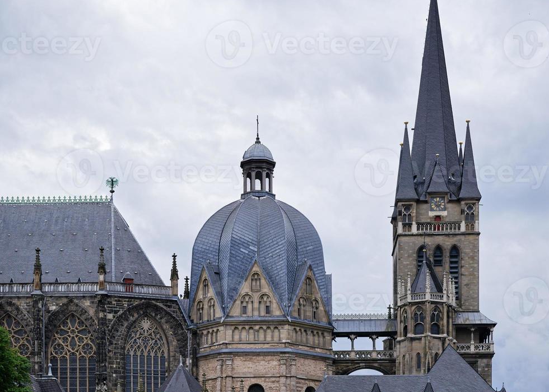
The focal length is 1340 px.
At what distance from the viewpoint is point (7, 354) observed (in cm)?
6460

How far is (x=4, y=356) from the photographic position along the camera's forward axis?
6454 cm

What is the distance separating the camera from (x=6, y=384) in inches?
2534

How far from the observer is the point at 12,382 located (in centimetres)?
6517

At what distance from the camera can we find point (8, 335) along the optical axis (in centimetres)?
6696
